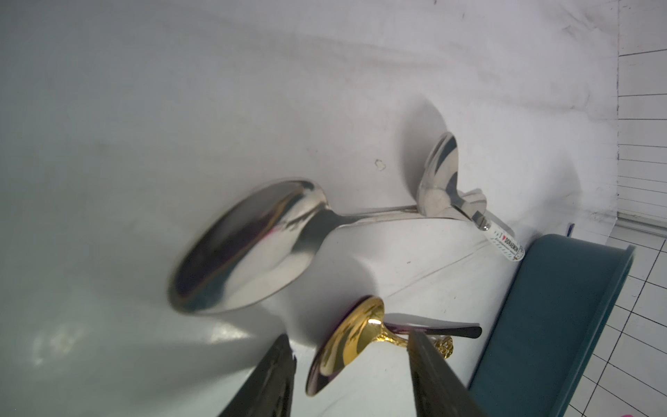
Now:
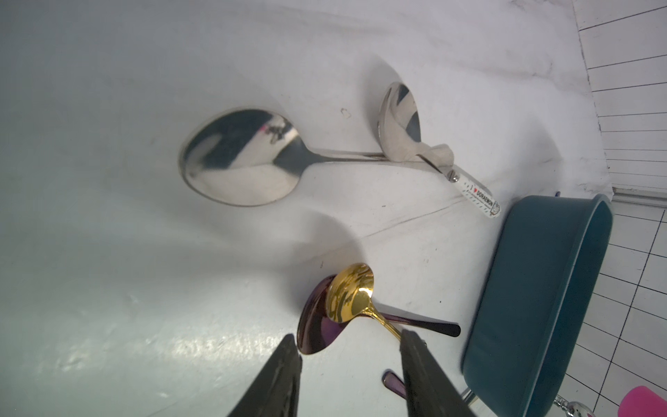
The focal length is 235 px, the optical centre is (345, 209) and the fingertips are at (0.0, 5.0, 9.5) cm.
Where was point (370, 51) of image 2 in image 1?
[414, 90]
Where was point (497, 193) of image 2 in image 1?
[519, 231]
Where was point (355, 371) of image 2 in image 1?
out of view
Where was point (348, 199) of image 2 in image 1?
[372, 261]
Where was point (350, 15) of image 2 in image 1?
[398, 48]
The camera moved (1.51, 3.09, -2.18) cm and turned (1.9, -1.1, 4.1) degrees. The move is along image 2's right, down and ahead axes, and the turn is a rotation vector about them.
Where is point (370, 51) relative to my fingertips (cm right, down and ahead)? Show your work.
Same point in image 1: (414, 90)
Lens distortion: small, but non-square pixels can throw off triangulation
Depth by eye ≈ 12.0 cm
Right of the camera ≈ 1.3 cm
Down from the camera ≈ -7.6 cm
From the fingertips = (right, down, depth) − fingertips = (1.3, -7.6, 12.0) − (0.0, 5.0, 9.5) = (1.3, -12.6, 2.5) cm
If I closed now, would that point be between the fingertips? no
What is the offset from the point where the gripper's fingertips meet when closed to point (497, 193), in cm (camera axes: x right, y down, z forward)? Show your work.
Same point in image 1: (519, 231)
Lens distortion: small
Without the rotation = (519, 231) rotated by (-1.9, 1.1, -4.1) degrees = (528, 226)
Parallax in y = 226 − 193 = 33 px
Pixels from centre = 226 − 209 = 17 px
Depth = (focal length × move down − pixels from centre × move ahead) ÷ parallax = (235 × 3.09 − 17 × (-2.18)) ÷ 33 = (726.15 − (-37.06)) ÷ 33 = 763.21 ÷ 33 = 23.1 cm
Right of the camera = (x − centre x) × depth ÷ focal length = (497 − 345) × 23.1 ÷ 235 = 14.9 cm
Down from the camera = (y − centre y) × depth ÷ focal length = (193 − 209) × 23.1 ÷ 235 = -1.6 cm
From the fingertips = (right, down, depth) − fingertips = (14.9, -1.6, 23.1) − (0.0, 5.0, 9.5) = (14.9, -6.6, 13.6) cm
If I closed now, would that point be between the fingertips? no
